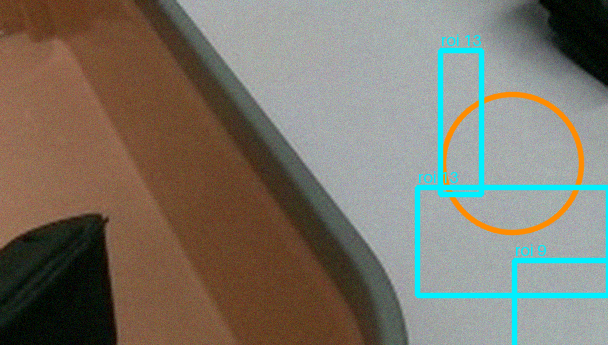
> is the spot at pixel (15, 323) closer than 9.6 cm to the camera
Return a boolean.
true
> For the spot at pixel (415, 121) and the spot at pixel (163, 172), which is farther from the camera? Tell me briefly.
the spot at pixel (415, 121)
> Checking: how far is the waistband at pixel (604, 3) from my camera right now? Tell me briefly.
Estimated at 26.7 cm.
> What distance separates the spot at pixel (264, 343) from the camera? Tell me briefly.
Approximately 17.2 cm.
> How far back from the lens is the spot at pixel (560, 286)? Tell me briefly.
It's roughly 21.0 cm from the lens.
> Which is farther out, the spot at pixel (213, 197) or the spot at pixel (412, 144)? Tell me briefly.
The spot at pixel (412, 144) is farther.
